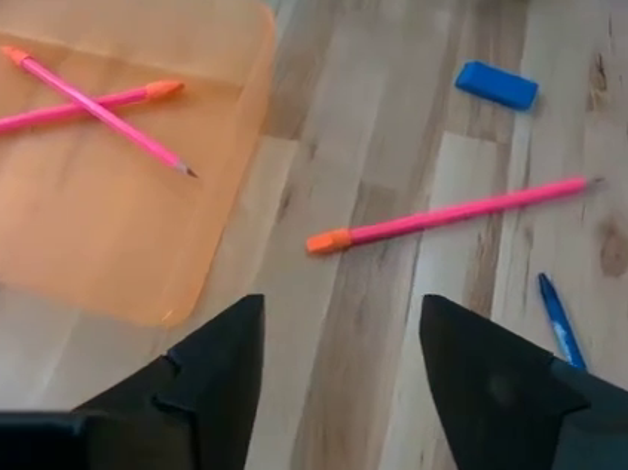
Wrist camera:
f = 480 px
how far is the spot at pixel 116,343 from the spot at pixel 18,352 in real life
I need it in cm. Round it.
5 centimeters
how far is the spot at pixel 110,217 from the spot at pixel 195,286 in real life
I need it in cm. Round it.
7 centimeters
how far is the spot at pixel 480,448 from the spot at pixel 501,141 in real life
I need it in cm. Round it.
26 centimeters
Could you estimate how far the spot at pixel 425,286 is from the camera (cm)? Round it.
Estimated at 27 centimeters.
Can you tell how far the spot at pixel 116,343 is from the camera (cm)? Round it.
About 26 centimeters.
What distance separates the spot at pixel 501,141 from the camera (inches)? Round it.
The spot at pixel 501,141 sits about 12 inches away.
